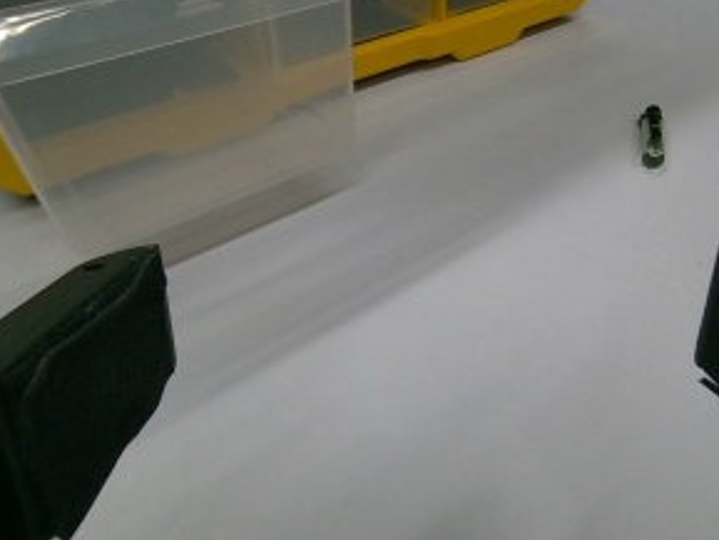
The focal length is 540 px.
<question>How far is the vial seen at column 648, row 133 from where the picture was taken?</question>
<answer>Close to 260 millimetres.</answer>
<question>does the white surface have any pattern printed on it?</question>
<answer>no, it looks plain, with just some soft shadows across it.</answer>
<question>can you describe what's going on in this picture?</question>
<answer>a gripper with dark fingers is over a plain white surface. there's a clear plastic bin at the upper left with a yellow-framed object behind it. a small dark green and clear item sits off by itself on the right.</answer>
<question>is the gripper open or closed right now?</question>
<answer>it's open</answer>
